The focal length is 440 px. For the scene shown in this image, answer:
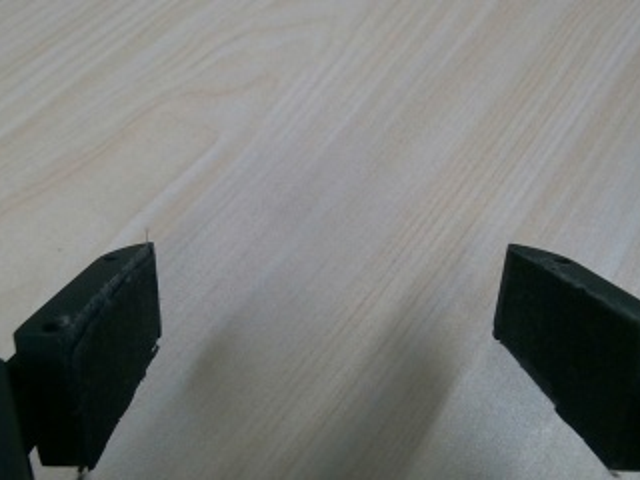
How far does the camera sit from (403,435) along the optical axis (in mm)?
112

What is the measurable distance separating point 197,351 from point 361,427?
0.048 metres

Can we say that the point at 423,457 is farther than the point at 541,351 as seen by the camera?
Yes

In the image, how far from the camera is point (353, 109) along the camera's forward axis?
0.153 meters

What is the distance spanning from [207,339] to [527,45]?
0.156 metres

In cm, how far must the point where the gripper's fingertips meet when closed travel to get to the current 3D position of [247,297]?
2.7

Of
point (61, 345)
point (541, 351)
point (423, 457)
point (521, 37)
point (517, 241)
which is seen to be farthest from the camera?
point (521, 37)

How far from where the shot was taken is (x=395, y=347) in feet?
0.397

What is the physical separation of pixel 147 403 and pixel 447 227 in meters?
0.100

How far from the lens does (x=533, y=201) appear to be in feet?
0.461

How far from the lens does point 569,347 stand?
3.11 inches

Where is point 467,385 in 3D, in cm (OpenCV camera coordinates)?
(3.9, 3.8, 11.8)

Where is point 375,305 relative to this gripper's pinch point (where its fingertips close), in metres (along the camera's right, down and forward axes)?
(0.014, 0.011, 0.012)

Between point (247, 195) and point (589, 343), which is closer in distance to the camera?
point (589, 343)

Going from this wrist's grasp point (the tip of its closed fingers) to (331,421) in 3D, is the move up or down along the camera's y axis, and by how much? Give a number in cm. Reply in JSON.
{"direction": "down", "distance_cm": 3.9}

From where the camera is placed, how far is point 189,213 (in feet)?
0.443

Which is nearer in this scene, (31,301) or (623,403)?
(623,403)

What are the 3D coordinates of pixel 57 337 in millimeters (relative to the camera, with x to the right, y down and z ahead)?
(-38, 14, 59)

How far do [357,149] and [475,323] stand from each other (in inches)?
2.59

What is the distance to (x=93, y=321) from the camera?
67 mm

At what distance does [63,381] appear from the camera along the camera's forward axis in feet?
0.200

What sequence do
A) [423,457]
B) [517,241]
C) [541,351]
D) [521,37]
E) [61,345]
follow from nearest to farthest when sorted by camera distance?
[61,345] < [541,351] < [423,457] < [517,241] < [521,37]

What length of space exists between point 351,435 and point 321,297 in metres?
0.037

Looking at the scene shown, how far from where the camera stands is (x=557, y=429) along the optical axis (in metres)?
0.114

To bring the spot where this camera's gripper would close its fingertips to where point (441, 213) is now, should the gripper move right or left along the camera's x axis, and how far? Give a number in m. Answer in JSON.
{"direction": "right", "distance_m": 0.036}

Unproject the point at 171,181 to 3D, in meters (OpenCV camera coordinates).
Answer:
(-0.049, -0.019, 0.140)
